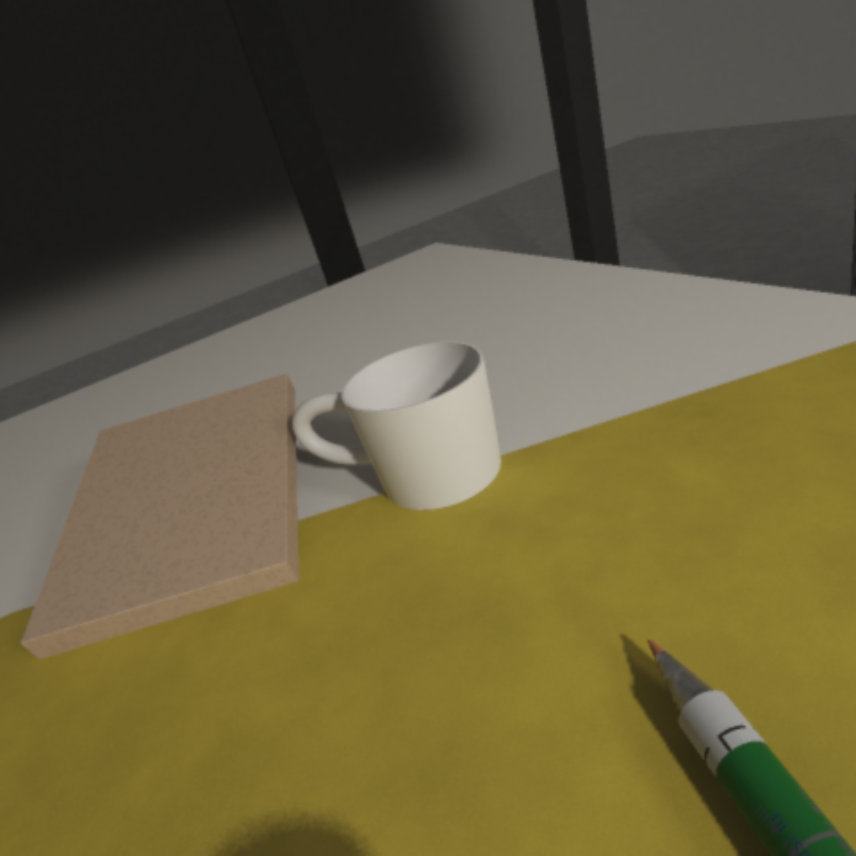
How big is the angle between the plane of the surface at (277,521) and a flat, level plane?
About 12°
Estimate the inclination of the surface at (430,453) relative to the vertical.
About 4°
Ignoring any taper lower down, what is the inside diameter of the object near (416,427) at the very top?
About 6.9 centimetres
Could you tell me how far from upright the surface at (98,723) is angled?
About 90°
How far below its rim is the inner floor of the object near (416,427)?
About 5.3 centimetres
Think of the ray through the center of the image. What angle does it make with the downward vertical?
About 62°
